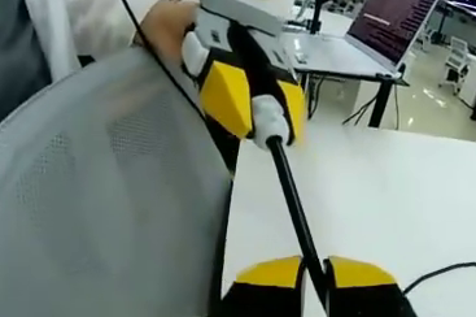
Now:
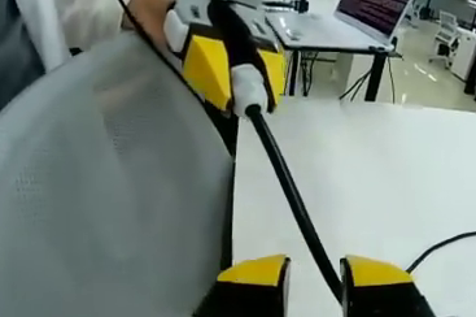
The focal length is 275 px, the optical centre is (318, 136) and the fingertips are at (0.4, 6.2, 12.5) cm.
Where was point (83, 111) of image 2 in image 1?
[88, 121]
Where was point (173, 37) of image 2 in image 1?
[191, 59]
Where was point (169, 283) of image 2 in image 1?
[159, 295]
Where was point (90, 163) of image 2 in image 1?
[90, 172]
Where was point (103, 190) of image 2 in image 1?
[100, 199]
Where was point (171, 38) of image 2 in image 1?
[189, 60]
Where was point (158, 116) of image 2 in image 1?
[160, 130]
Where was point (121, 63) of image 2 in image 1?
[128, 76]
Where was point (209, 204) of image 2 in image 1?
[204, 220]
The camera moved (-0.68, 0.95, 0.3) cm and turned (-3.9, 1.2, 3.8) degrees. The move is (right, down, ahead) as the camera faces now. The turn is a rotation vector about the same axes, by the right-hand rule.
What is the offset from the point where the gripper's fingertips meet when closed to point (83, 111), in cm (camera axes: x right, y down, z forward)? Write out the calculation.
Same point in image 1: (88, 121)
Lens distortion: too large to triangulate
Depth by eye ≈ 16.0 cm
Right of the camera ≈ -19.0 cm
Down from the camera ≈ -2.1 cm
Offset = (right, down, depth) − fingertips = (-19.0, -2.1, 16.0) − (0.4, 6.2, 12.5) = (-19.4, -8.3, 3.5) cm
Would closing now pinch that exact spot? no
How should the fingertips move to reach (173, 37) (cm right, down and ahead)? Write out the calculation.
Same point in image 1: (191, 59)
Lens distortion: too large to triangulate
Depth by eye ≈ 15.3 cm
Right of the camera ≈ -9.5 cm
Down from the camera ≈ -6.5 cm
Offset = (right, down, depth) − fingertips = (-9.5, -6.5, 15.3) − (0.4, 6.2, 12.5) = (-9.9, -12.7, 2.8) cm
Would closing now pinch that exact spot? no
